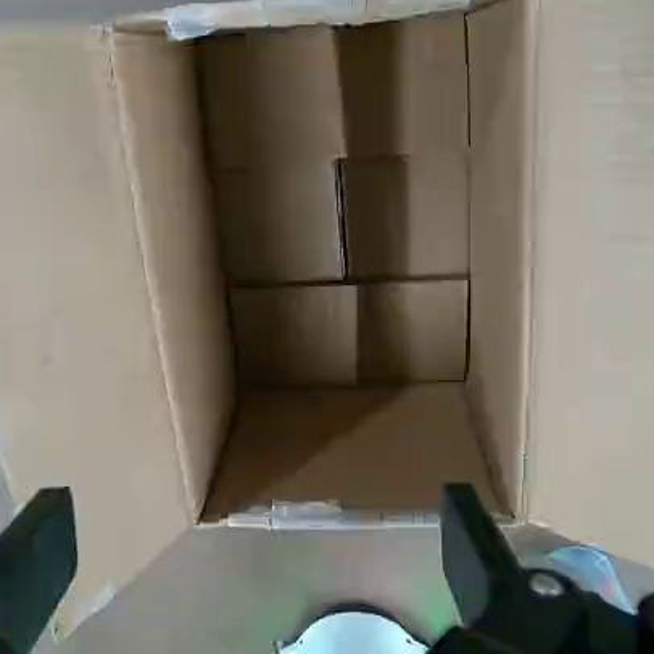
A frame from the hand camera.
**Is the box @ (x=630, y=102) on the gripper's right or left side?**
right

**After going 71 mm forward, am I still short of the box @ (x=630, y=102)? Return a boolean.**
true

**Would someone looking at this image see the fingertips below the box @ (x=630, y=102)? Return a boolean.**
true

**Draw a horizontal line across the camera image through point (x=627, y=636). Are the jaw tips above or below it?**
above

